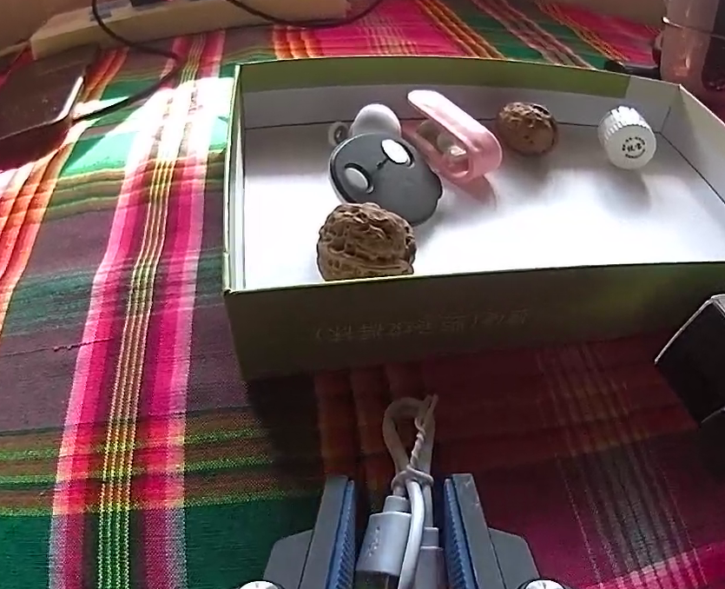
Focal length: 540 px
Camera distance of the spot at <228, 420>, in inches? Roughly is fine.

about 6 in

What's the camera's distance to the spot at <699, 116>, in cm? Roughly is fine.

about 24 cm

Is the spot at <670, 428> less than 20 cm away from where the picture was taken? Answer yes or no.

yes

